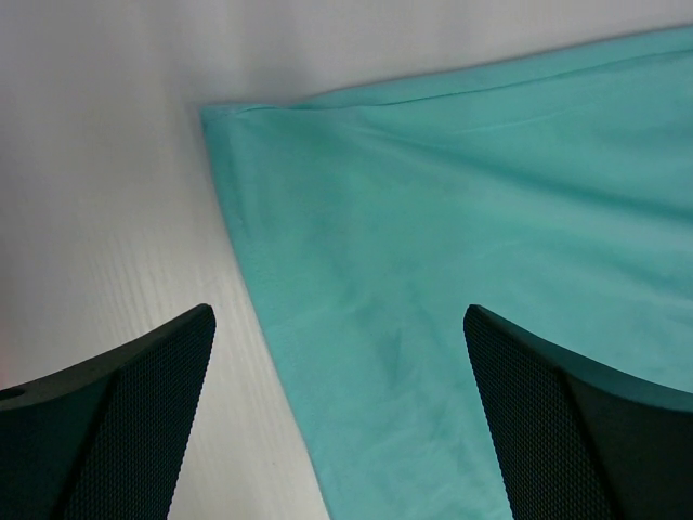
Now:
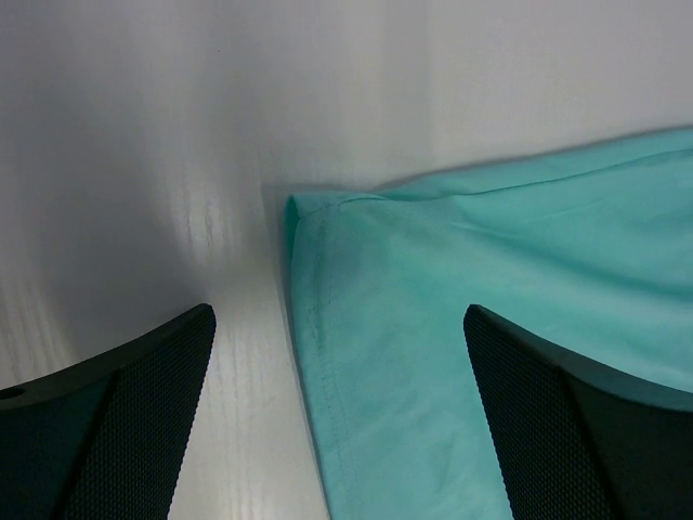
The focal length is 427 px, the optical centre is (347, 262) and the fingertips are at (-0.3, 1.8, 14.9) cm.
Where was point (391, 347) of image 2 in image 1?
[320, 244]
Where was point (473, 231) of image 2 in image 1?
[394, 141]
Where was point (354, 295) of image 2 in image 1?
[274, 195]
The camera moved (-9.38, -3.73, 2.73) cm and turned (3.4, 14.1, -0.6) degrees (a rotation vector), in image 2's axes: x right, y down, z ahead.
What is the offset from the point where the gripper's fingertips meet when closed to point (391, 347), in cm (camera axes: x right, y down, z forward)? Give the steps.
Match in image 1: (320, 244)
Lens distortion: small
With the camera's turn undone = (320, 244) rotated by (-3.4, -14.1, 0.6) degrees = (211, 268)
Parallax in x = 211 - 391 = -180 px
Pixels from centre = 211 - 347 = -136 px
Depth = (focal length * move right - pixels from centre * move ahead) / parallax = (427 * (-9.38) - (-136) * 2.73) / (-180) = (-4005.26 - (-371.28)) / (-180) = -3633.98 / (-180) = 20.2 cm
Right of the camera = (x - centre x) * depth / focal length = (391 - 347) * 20.2 / 427 = 2.1 cm
Down from the camera = (y - centre y) * depth / focal length = (347 - 262) * 20.2 / 427 = 4.0 cm
From the fingertips = (right, down, depth) - fingertips = (2.1, 4.0, 20.2) - (-0.3, 1.8, 14.9) = (2.4, 2.2, 5.3) cm
Between the fingers? no
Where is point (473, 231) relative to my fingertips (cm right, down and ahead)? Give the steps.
Match in image 1: (394, 141)
Lens distortion: small
With the camera's turn undone = (394, 141) rotated by (-3.4, -14.1, 0.6) degrees = (290, 168)
Parallax in x = 290 - 473 = -183 px
Pixels from centre = 290 - 347 = -57 px
Depth = (focal length * move right - pixels from centre * move ahead) / parallax = (427 * (-9.38) - (-57) * 2.73) / (-183) = (-4005.26 - (-155.61)) / (-183) = -3849.65 / (-183) = 21.0 cm
Right of the camera = (x - centre x) * depth / focal length = (473 - 347) * 21.0 / 427 = 6.2 cm
Down from the camera = (y - centre y) * depth / focal length = (231 - 262) * 21.0 / 427 = -1.5 cm
From the fingertips = (right, down, depth) - fingertips = (6.2, -1.5, 21.0) - (-0.3, 1.8, 14.9) = (6.5, -3.3, 6.1) cm
Between the fingers? no
